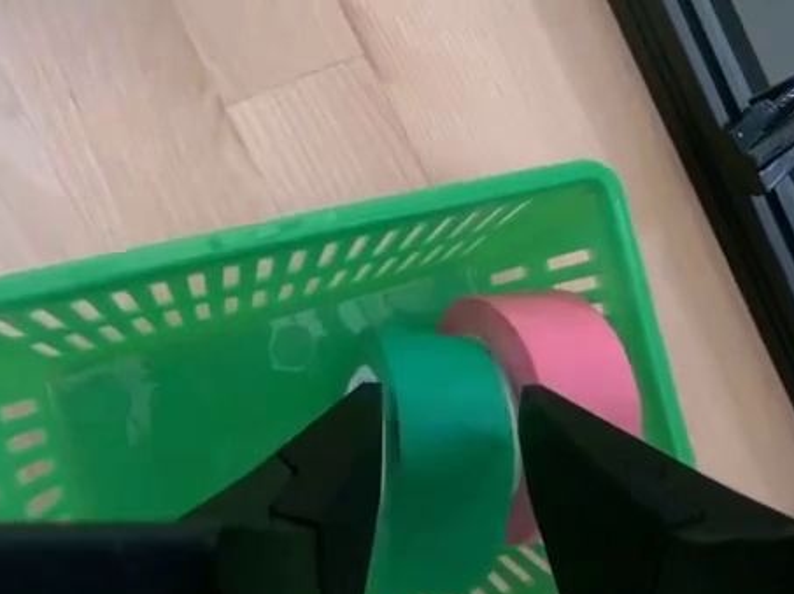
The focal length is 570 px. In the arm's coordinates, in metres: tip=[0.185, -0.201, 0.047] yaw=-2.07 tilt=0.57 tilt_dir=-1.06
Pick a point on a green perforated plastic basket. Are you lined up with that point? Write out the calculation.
Green perforated plastic basket: at (56, 379)
Where the gripper would land: (460, 410)
Gap right in the picture: about -0.082 m
Gap up in the picture: about 0.006 m
Picture right, in the arm's axes = (cos(yaw), sin(yaw)) = (cos(-2.07), sin(-2.07)) = (-0.479, -0.878)
Picture up, in the arm's axes = (-sin(yaw), cos(yaw)) = (0.878, -0.479)
Move = gap right * picture right + gap up * picture up = -0.082 * (-0.479, -0.878) + 0.006 * (0.878, -0.479) = (0.045, 0.069) m
Target = tip + move = (0.185, -0.201) + (0.045, 0.069) = (0.230, -0.132) m
Length of the move = sqrt(0.045^2 + 0.069^2) = 0.082 m
Lined up (within 0.02 m)? 0.082 >= 0.02, so no
